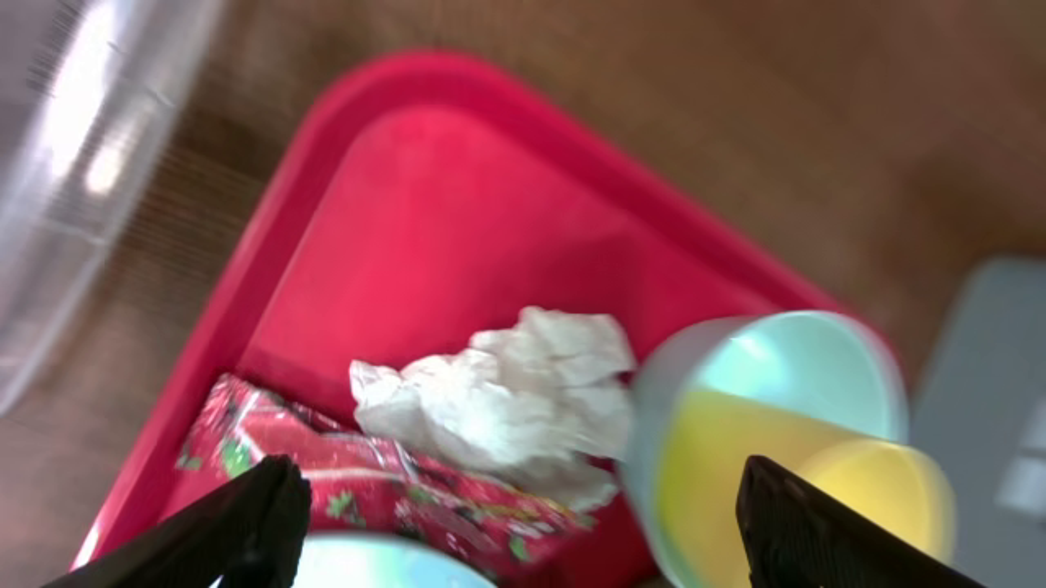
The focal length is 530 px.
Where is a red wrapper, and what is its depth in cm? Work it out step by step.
Pixel: (386, 490)
Edges: (196, 422), (546, 559)
Span in pixels = √((546 − 196)² + (559 − 422)²) = 376 px
Actual span ≈ 13.6 cm
Distance = focal length × actual span / span in pixels = 530 × 13.6 / 376 = 19.2 cm
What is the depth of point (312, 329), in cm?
18.1
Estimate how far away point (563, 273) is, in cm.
20.9
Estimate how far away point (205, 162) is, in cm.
16.5
